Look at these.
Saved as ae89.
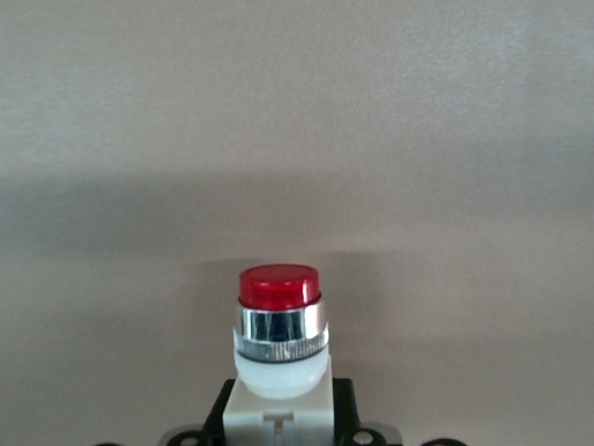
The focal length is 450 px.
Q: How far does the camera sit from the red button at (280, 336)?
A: 5 inches
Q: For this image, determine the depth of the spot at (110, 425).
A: 7 inches
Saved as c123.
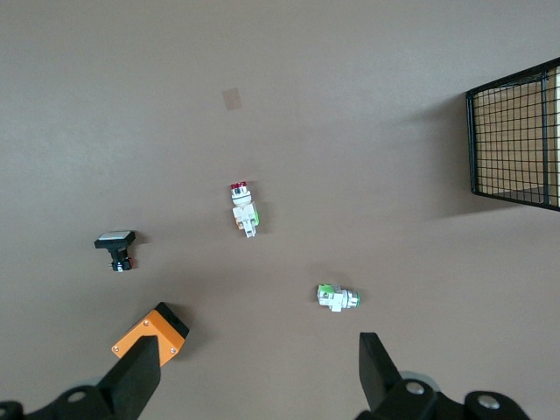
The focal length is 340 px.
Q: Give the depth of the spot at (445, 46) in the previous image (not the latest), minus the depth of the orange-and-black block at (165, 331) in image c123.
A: -14 inches
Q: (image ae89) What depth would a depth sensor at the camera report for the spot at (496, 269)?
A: 7 inches
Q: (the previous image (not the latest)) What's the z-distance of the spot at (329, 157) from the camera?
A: 6 inches
